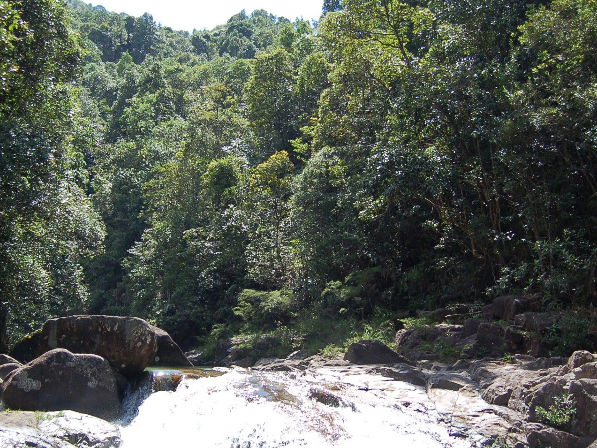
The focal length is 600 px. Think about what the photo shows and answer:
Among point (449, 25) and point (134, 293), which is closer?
point (449, 25)

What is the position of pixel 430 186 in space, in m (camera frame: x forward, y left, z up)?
(16.43, -3.60, 1.00)

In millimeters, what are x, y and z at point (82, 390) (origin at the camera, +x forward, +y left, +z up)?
(10625, 3925, -3021)

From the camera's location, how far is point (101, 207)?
3680cm

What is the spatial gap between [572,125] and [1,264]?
13.3 m

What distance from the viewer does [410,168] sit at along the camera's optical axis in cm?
1688

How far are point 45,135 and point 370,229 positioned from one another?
33.5 ft

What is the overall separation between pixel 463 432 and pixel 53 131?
13082 millimetres

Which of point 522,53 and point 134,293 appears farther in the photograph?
point 134,293

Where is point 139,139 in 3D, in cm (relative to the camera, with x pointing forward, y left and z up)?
(4146, 1112, 590)

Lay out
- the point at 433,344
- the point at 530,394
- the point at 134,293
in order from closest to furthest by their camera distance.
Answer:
the point at 530,394, the point at 433,344, the point at 134,293

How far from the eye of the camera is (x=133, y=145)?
39134 mm

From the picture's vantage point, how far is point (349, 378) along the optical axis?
480 inches

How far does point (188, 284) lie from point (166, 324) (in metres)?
2.00

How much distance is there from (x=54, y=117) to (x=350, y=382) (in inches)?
446

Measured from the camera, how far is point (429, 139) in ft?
57.2

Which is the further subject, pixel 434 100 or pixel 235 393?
pixel 434 100

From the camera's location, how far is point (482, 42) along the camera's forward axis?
58.3ft

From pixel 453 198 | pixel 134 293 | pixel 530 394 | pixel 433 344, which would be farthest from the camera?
pixel 134 293

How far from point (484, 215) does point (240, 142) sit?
1832 centimetres

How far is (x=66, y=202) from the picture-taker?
16222 millimetres

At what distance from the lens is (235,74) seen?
47.2m

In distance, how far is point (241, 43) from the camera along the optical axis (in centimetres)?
6938
